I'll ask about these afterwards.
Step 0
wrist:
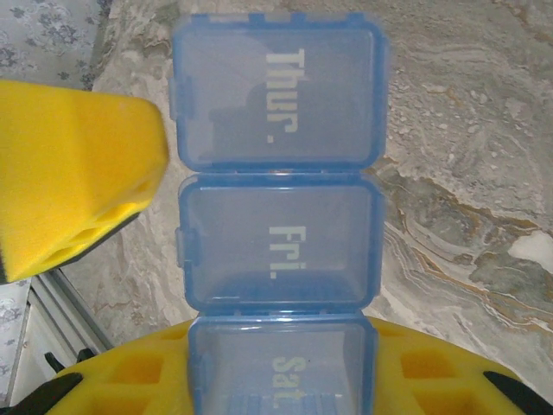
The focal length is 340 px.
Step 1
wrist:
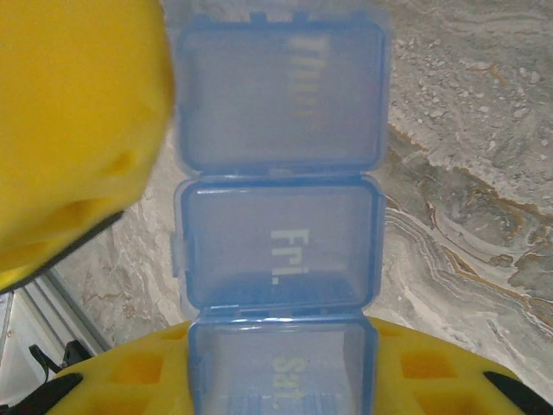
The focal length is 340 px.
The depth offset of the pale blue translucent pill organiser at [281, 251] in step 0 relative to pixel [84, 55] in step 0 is -443 mm.
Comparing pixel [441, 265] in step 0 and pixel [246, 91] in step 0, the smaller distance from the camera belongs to pixel [246, 91] in step 0.
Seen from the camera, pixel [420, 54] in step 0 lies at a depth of 208 mm.
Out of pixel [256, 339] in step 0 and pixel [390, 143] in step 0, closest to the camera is pixel [256, 339] in step 0.
